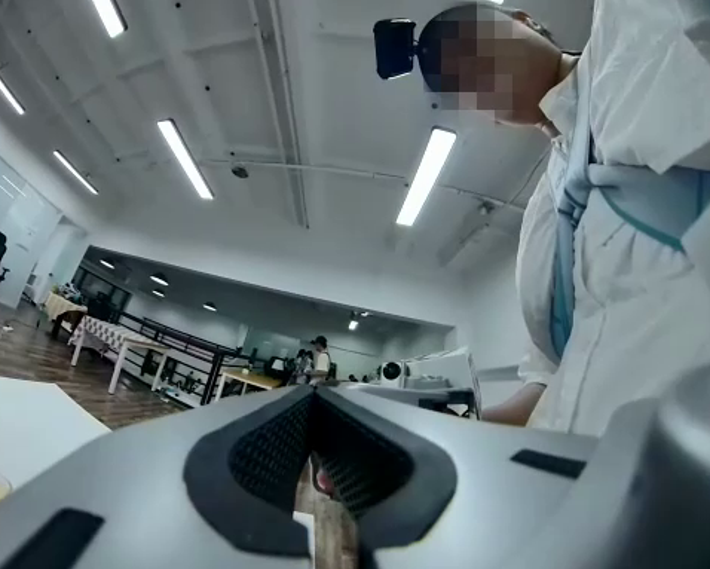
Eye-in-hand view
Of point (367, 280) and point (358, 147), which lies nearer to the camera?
In this photo, of point (367, 280) and point (358, 147), the one closer to the camera is point (358, 147).
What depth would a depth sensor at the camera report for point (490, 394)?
From where the picture was taken, point (490, 394) is about 8.5 ft away.
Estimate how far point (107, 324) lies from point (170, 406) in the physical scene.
A string stretched from point (170, 406) to point (107, 324) would measure 4.5 ft.
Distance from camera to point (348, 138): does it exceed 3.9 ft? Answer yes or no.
yes
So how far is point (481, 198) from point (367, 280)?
The actual distance between point (481, 198) and point (367, 280) is close to 6.3 ft.
